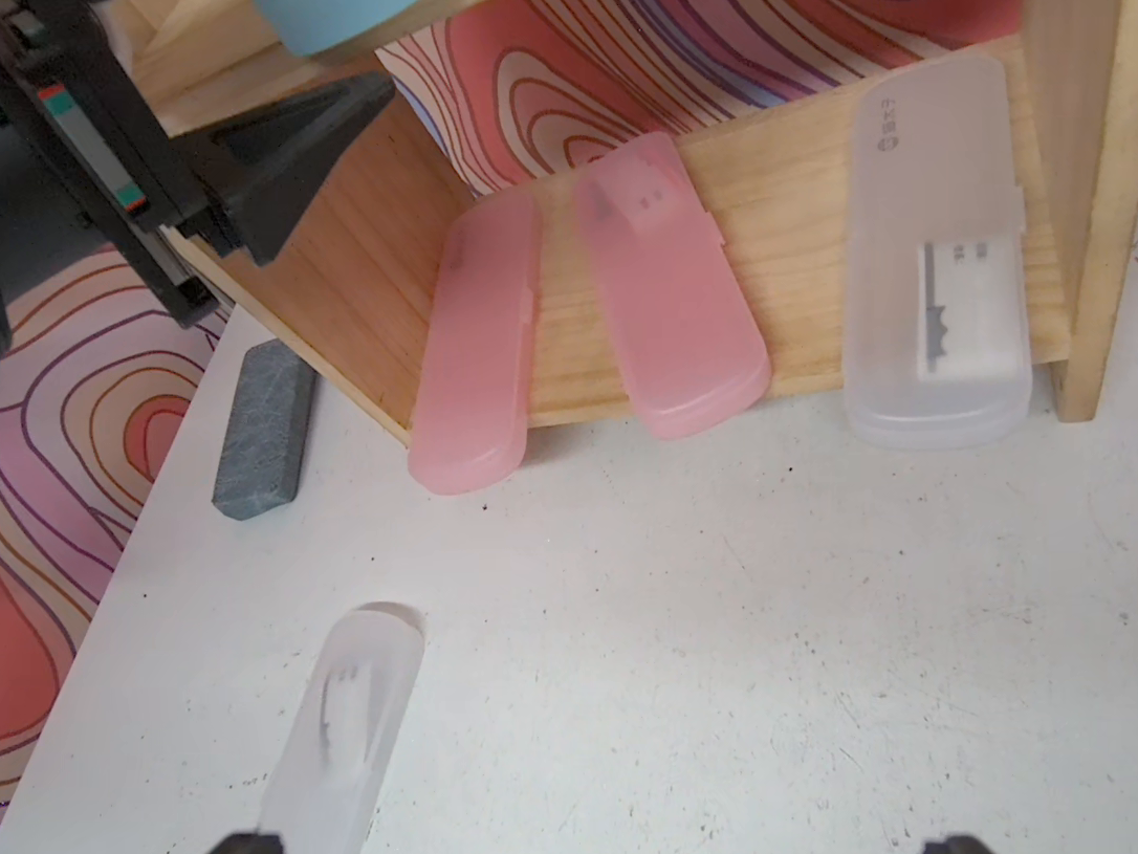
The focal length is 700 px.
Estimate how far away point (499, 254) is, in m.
0.481
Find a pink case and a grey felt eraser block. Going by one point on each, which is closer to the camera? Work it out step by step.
Pink case: at (678, 313), depth: about 38.6 cm
Grey felt eraser block: at (259, 471), depth: about 58.5 cm
Depths: 38.6 < 58.5
Answer: pink case
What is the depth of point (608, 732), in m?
0.382
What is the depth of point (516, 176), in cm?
66.8
